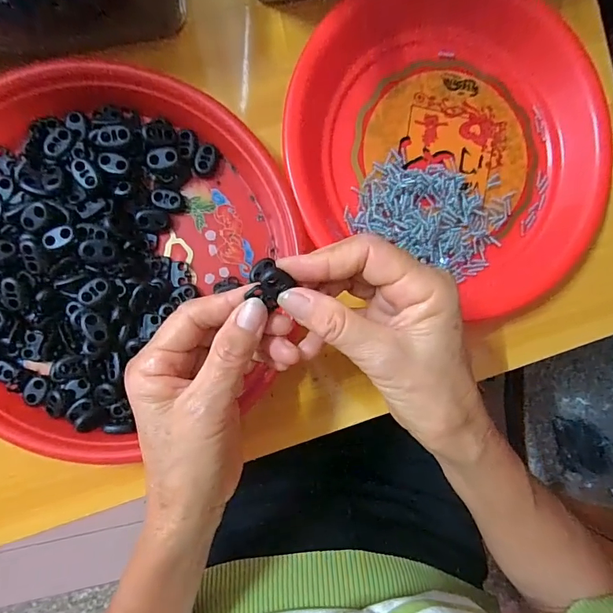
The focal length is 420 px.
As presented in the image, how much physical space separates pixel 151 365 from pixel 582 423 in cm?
84.3

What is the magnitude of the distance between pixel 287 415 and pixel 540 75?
1.007 ft

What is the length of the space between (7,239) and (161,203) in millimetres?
93

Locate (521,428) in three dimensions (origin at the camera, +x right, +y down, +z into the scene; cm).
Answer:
(41.7, 24.2, 78.7)

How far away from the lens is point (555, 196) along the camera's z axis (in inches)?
12.86

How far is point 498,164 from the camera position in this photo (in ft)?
1.076

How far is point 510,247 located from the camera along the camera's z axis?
32.2 cm

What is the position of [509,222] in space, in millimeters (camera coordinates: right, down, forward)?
(152, -59, 325)

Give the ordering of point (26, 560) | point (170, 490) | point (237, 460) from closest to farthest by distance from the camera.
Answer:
1. point (170, 490)
2. point (237, 460)
3. point (26, 560)

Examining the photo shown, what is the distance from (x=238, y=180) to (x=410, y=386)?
188 mm

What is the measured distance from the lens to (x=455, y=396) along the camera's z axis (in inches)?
8.06

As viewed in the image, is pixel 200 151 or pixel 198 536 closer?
pixel 198 536

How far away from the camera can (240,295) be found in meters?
0.218

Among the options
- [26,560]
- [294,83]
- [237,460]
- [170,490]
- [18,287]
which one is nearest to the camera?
[170,490]

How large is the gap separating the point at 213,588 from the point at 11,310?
10.95 inches

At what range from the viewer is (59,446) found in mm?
267

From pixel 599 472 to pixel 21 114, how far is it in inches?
36.28

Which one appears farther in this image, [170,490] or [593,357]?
[593,357]

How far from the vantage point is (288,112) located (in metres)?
0.290

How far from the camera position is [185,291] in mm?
287

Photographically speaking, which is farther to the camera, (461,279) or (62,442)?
(461,279)

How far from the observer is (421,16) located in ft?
1.050

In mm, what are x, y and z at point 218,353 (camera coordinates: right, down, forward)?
(-44, 25, 207)
